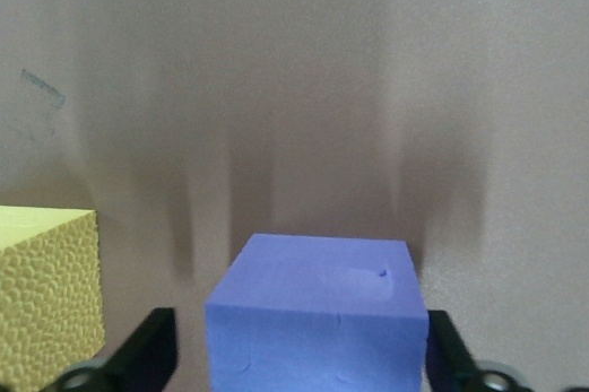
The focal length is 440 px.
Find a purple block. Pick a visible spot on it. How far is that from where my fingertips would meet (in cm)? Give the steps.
Where the fingertips would meet: at (300, 336), depth ≈ 16.4 cm
Purple block: at (318, 319), depth ≈ 11.1 cm
Forward = object depth − fingertip depth = 11.1 − 16.4 = -5.3 cm
Right of the fingertips ≈ 0.8 cm
Down from the fingertips ≈ -2.5 cm
Total distance = √(forward² + right² + down²) = √((-5.3)² + 0.8² + (-2.5)²) = 5.9 cm
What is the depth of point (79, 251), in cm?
16.8
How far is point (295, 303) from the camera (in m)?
0.115
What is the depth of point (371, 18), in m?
0.156
